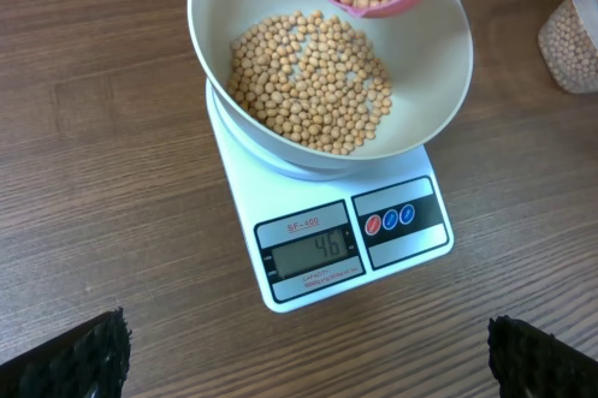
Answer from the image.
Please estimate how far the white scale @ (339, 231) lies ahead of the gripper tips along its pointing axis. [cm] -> 16.7
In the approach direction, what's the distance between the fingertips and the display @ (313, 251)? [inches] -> 6.1
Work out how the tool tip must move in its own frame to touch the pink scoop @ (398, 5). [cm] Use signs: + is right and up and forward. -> 3.9, 7.3, 13.6
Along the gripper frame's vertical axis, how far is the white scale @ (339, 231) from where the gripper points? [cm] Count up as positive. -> -7.0
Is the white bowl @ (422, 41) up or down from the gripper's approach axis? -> up
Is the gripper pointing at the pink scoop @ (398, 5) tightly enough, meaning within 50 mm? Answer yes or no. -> No.
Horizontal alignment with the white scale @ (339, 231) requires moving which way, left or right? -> right
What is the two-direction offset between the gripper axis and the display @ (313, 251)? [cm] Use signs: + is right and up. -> -0.3, -7.9
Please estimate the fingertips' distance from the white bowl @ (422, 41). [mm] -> 236
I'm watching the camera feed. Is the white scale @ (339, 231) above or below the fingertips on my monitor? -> Above.
